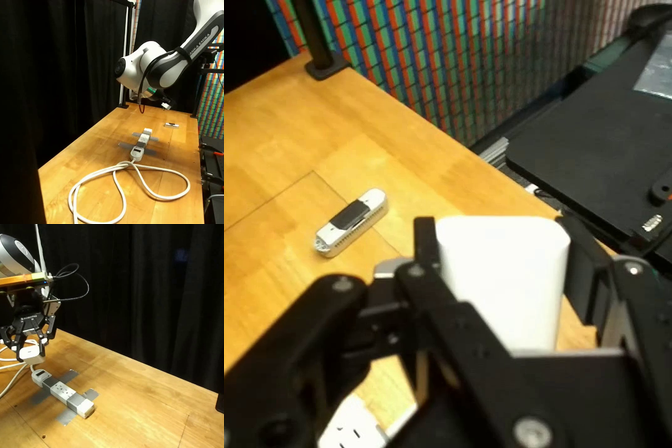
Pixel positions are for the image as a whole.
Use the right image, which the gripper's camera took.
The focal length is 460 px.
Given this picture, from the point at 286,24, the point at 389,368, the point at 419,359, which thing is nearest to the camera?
the point at 419,359

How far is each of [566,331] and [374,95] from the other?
393 millimetres

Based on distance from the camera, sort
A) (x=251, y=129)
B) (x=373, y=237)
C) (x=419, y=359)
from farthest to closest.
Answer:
(x=251, y=129) > (x=373, y=237) > (x=419, y=359)

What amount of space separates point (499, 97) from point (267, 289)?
3.422 feet

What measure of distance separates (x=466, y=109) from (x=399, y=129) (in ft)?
2.414

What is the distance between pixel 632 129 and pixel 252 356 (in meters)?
0.505

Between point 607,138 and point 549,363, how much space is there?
1.503 ft

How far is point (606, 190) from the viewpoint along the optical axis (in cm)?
46.4

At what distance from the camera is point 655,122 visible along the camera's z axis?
0.513 m

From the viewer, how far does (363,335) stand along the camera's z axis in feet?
0.376

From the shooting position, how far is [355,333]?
113mm

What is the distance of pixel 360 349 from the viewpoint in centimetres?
11.5

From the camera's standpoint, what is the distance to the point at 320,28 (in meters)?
0.607

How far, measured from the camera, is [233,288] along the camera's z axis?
1.454 feet

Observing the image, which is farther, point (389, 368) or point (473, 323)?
point (389, 368)

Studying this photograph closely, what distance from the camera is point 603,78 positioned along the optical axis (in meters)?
0.569

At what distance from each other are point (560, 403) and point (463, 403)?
0.060ft

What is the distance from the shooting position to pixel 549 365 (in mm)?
91

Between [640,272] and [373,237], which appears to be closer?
[640,272]

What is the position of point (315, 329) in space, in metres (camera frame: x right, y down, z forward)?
(-0.028, 0.023, 0.096)

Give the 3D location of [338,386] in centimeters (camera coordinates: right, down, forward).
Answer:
(-2.6, 3.9, 10.8)

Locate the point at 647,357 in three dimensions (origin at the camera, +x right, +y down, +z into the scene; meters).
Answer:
(0.035, 0.024, 0.082)
